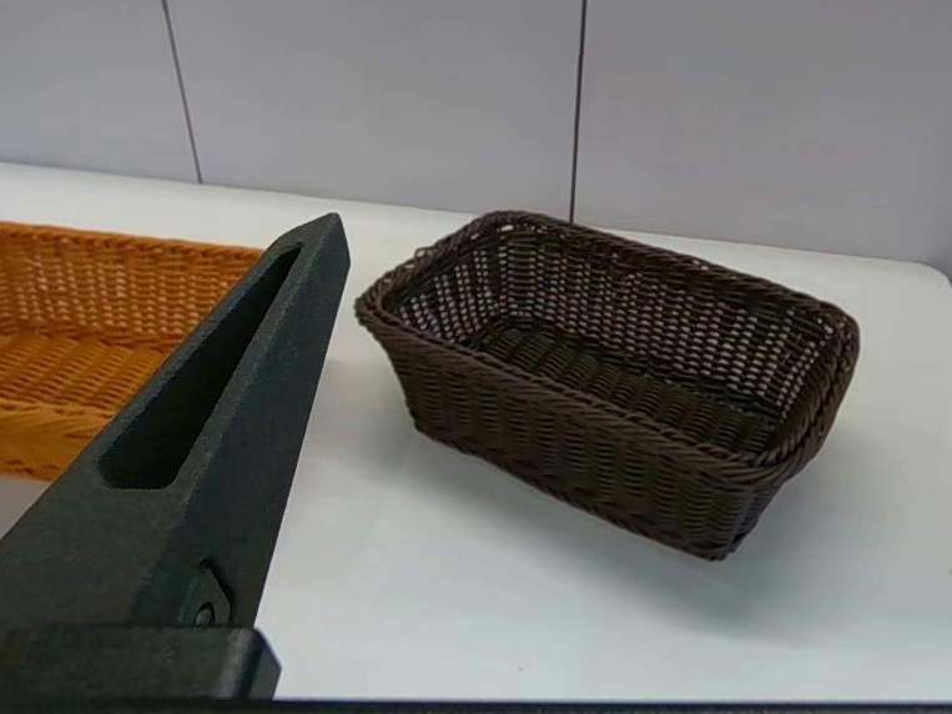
The longest visible dimension of the brown basket @ (631, 372) is 11.3 inches.
